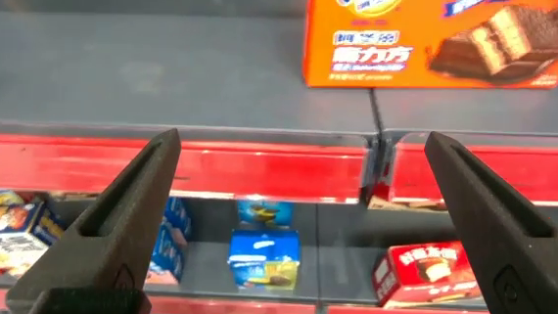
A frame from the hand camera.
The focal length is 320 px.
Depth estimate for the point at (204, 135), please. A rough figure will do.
8 inches

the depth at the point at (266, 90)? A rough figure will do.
9 inches

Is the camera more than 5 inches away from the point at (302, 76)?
yes

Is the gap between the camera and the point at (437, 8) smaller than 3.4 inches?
no

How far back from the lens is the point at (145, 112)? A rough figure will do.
9 inches

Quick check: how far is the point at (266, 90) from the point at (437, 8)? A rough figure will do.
5 inches

